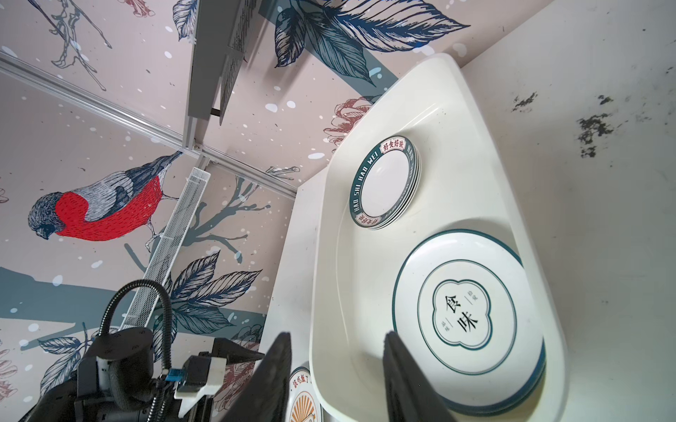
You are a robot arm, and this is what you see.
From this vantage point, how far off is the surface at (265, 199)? 96.0 centimetres
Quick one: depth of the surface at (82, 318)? 61.7 centimetres
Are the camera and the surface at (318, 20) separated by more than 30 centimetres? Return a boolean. true
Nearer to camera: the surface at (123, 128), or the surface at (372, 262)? the surface at (372, 262)
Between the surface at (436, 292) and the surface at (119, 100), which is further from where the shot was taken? the surface at (119, 100)
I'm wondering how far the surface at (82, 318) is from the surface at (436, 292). 86.6 centimetres
